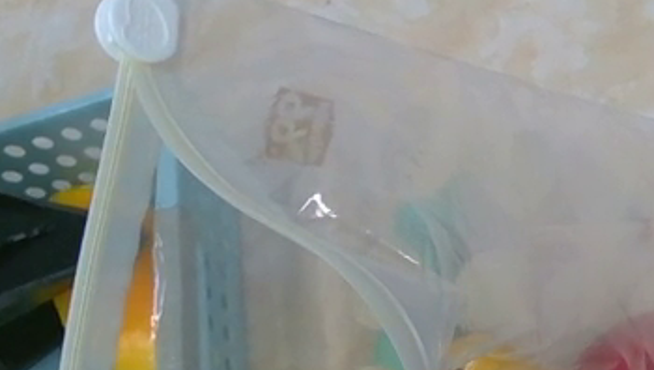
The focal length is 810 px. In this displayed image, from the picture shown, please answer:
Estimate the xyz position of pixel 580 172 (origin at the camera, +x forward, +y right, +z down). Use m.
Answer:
(0.350, 0.112, -0.006)

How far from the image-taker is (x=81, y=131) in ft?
1.26

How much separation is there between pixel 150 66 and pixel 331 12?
27.9 cm

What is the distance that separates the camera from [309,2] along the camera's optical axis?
46.0 cm

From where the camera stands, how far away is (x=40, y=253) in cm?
33.4

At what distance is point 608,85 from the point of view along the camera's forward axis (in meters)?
0.37

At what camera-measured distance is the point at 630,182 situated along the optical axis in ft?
1.11

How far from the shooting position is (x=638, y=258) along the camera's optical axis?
1.054ft

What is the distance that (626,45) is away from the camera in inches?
14.67

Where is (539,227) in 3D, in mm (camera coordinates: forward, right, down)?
(336, 90, 18)

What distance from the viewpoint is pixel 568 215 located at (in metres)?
0.34

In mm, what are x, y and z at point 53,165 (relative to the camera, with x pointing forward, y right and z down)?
(401, -125, -8)

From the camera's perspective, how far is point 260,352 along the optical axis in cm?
33.3
